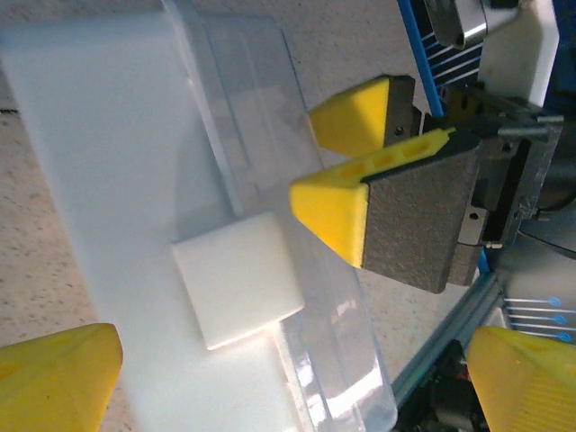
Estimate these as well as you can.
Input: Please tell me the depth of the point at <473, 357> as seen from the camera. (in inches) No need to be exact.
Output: 4 in
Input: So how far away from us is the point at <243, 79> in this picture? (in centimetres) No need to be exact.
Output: 17 cm
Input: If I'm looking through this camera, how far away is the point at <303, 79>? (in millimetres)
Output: 425 mm
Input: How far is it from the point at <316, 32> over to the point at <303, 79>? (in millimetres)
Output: 77 mm
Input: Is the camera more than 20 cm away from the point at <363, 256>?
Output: no
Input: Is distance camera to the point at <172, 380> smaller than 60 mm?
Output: no
